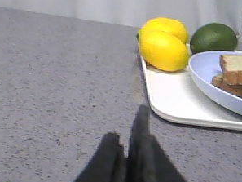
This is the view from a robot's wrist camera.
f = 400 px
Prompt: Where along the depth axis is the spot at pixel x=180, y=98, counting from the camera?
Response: Roughly 543 millimetres from the viewpoint.

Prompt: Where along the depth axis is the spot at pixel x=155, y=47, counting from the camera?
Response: Roughly 588 millimetres from the viewpoint.

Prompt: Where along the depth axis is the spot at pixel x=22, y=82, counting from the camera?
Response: Roughly 516 millimetres from the viewpoint.

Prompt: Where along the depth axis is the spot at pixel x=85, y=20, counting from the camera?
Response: Roughly 796 millimetres from the viewpoint.

